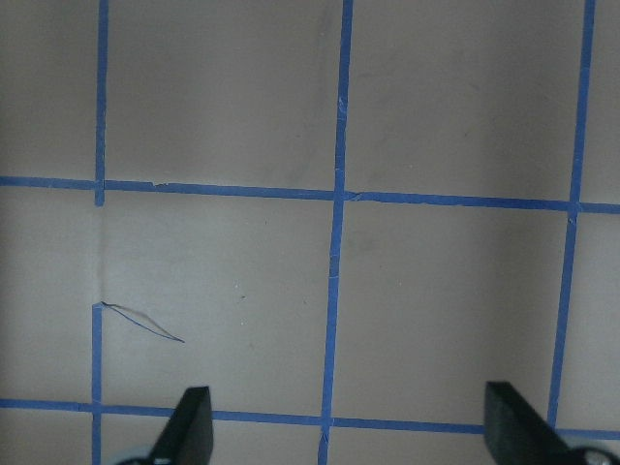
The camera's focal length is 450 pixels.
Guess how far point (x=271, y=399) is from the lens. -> Its depth is about 47.9cm.
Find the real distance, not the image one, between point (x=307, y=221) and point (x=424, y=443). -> Estimated: 26.8cm.
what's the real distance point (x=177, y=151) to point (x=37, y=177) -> Roughly 14.9cm in a straight line.
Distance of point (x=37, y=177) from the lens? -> I'd say 46.2cm.
